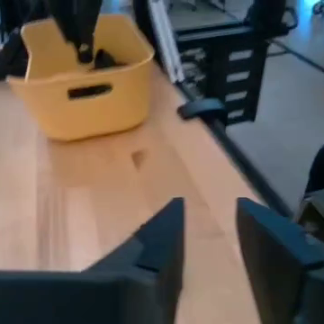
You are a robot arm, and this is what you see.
Q1. Along the approach direction, how far is the yellow basket at (x=82, y=85) past the fingertips? Report lengths in cm. A rough figure will do. Reply in plain English.
A1. 19 cm.

Q2. Looking at the wrist feed, should the fingers be moved up or down to point at the yellow basket at (x=82, y=85)? Reply in plain English.
A2. Should be up.

Q3. How far laterally do the gripper fingers have to travel to be aligned with the yellow basket at (x=82, y=85)? Report lengths in cm. A rough figure will do. Reply in plain English.
A3. Looks like 11 cm left.

